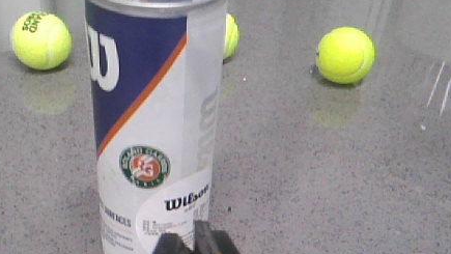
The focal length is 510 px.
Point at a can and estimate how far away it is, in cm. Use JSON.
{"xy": [156, 9], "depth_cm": 22.4}
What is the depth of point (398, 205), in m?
0.423
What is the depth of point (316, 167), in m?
0.464
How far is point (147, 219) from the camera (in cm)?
30.0
